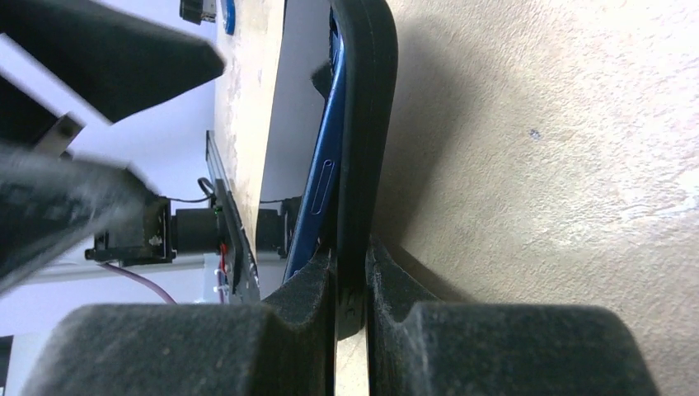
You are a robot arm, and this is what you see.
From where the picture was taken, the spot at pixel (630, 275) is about 7.0 cm away.
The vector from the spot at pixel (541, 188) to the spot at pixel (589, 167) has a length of 1.2 cm.
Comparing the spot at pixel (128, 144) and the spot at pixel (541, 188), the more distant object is the spot at pixel (128, 144).
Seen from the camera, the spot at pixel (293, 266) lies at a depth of 11.9 cm.
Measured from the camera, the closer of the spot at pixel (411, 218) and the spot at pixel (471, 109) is the spot at pixel (471, 109).
